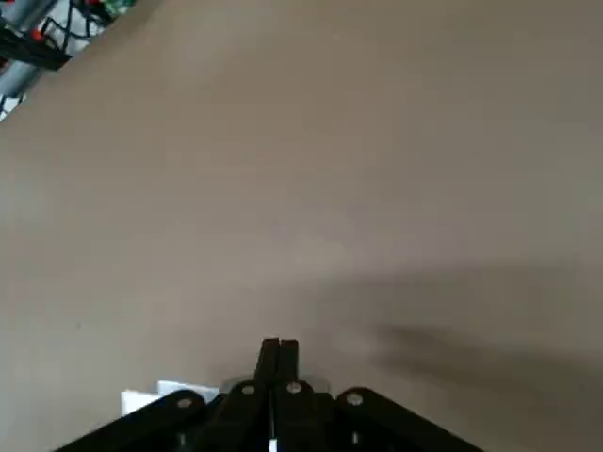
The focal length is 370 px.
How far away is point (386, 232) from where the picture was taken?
0.19 meters

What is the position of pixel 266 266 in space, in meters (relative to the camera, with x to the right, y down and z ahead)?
(-0.024, 0.025, 0.235)

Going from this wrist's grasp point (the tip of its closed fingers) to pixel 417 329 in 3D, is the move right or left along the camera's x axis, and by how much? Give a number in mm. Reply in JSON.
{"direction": "right", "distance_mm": 65}

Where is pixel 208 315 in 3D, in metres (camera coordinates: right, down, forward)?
(-0.067, 0.063, 0.260)

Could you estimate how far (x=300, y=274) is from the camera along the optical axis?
0.22 metres

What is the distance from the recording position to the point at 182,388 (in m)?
0.27

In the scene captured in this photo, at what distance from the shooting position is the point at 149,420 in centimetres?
9.4

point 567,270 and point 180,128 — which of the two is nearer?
point 567,270

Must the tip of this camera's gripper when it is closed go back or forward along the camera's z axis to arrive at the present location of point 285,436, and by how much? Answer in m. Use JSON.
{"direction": "back", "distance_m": 0.076}

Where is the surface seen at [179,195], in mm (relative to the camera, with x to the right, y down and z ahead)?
(-98, -26, 290)

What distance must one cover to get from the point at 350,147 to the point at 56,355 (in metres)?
0.37

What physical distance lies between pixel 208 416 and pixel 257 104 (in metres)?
0.20

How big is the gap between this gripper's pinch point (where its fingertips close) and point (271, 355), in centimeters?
2.4

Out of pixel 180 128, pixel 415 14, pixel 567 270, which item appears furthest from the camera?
pixel 180 128

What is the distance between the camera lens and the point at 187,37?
11.91 inches

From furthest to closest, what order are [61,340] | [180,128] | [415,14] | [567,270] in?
[61,340] > [180,128] > [415,14] > [567,270]

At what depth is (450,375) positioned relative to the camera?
0.17 m

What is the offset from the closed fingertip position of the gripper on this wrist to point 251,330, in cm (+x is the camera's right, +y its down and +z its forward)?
(-2.5, 1.3, 8.2)

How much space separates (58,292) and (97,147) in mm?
160

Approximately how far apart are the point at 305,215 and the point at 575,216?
13.2 cm

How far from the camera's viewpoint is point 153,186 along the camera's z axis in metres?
0.31

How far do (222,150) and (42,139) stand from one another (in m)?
0.32

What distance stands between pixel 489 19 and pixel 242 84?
6.27 inches

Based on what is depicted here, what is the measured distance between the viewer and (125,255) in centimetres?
32.5

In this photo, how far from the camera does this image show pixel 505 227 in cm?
16.1

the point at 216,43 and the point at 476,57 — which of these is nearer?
the point at 476,57

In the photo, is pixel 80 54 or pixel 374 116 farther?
pixel 80 54
